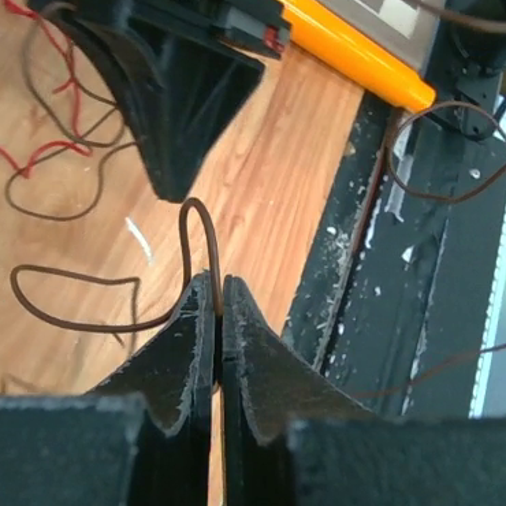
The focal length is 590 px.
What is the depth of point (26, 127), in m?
0.366
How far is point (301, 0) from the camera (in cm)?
44.0
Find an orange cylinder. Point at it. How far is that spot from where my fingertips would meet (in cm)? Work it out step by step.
Where the fingertips would meet: pixel (218, 287), depth: about 14.9 cm
Orange cylinder: pixel (323, 33), depth: about 44.5 cm
Forward = object depth - fingertip depth = 44.5 - 14.9 = 29.6 cm
Right of the fingertips: about 7.6 cm
Down from the fingertips: about -15.6 cm
Distance = sqrt(forward^2 + right^2 + down^2) = sqrt(29.6^2 + 7.6^2 + (-15.6)^2) = 34.3 cm
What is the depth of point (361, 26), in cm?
47.2
